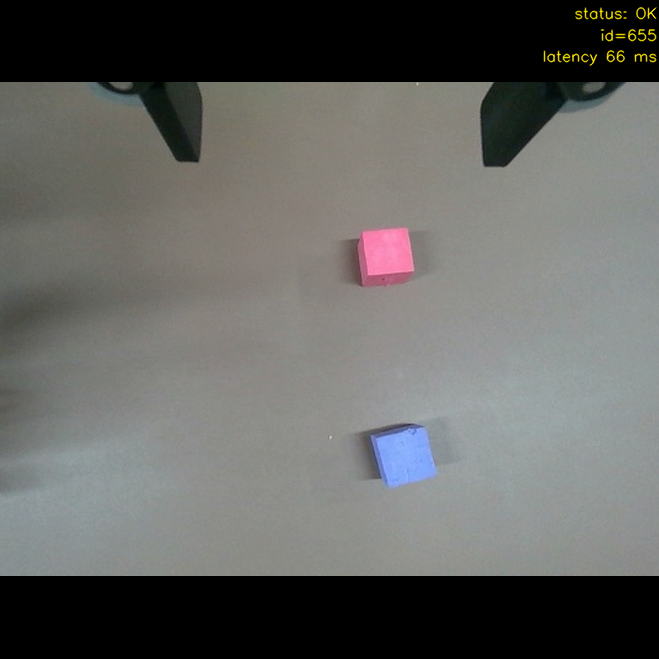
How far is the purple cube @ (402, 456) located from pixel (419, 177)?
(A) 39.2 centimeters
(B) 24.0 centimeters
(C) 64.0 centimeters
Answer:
A
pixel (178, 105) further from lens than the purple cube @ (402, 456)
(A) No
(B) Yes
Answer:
A
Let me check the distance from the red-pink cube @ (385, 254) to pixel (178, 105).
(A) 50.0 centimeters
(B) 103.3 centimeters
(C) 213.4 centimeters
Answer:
A
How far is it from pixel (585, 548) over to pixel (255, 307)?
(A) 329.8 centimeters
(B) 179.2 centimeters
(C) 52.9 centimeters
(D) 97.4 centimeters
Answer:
C
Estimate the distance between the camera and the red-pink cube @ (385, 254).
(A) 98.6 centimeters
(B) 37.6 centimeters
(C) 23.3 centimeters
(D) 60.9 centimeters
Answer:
D
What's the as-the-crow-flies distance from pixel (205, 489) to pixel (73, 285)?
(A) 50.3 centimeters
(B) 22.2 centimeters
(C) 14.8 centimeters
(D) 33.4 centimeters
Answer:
D
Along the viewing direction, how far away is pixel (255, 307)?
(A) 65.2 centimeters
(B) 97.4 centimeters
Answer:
A
